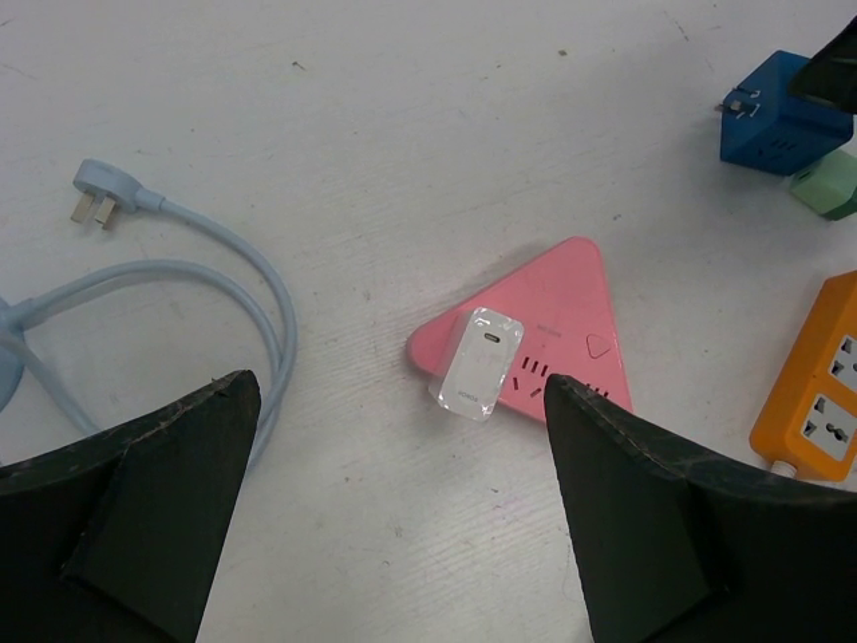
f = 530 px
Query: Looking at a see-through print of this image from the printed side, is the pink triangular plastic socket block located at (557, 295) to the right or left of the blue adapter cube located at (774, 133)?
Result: left
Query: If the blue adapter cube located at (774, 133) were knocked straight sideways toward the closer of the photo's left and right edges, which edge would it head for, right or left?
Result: right
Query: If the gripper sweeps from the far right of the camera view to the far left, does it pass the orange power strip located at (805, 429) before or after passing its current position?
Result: before
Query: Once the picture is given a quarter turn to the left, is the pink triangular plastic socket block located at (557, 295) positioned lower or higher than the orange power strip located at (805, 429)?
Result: lower
